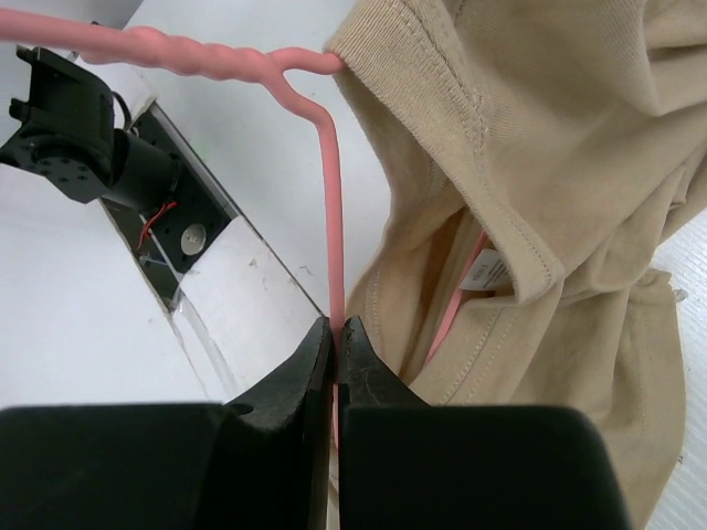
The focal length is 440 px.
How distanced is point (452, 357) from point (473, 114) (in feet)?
0.372

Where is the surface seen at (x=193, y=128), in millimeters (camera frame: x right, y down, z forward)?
(-166, -144, 447)

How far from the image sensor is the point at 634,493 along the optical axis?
0.732 feet

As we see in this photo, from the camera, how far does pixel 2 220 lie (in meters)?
0.600

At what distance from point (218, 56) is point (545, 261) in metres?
0.131

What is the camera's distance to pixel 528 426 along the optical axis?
3.2 cm

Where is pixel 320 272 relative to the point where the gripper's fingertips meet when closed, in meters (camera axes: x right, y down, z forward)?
(-0.022, -0.016, 0.190)

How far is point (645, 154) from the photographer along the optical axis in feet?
0.667

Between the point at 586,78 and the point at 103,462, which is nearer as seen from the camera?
the point at 103,462

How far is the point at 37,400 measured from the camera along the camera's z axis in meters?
0.478

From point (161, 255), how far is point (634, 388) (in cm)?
40.2

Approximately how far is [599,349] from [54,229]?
592mm

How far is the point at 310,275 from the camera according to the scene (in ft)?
1.126

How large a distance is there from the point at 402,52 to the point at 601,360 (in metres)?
0.203

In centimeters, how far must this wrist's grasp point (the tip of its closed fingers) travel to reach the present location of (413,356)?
9.7

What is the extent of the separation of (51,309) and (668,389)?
586 millimetres

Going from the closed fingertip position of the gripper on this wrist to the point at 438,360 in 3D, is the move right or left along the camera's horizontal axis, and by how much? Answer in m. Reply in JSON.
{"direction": "right", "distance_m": 0.044}

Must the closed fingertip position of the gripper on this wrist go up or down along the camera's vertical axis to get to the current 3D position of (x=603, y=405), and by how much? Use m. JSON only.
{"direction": "down", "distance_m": 0.055}

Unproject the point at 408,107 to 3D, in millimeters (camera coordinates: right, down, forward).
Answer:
(14, -42, 114)

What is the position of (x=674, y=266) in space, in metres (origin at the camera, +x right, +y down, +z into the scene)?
(0.174, -0.001, 0.235)

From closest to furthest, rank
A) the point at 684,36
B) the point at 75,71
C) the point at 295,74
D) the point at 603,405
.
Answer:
1. the point at 684,36
2. the point at 603,405
3. the point at 75,71
4. the point at 295,74

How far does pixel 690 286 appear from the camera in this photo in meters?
0.230

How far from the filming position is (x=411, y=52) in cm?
11.0

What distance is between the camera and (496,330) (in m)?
0.201

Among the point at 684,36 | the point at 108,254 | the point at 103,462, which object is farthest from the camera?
the point at 108,254

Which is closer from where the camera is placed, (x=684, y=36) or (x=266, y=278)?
(x=684, y=36)

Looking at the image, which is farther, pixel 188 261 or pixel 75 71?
pixel 188 261
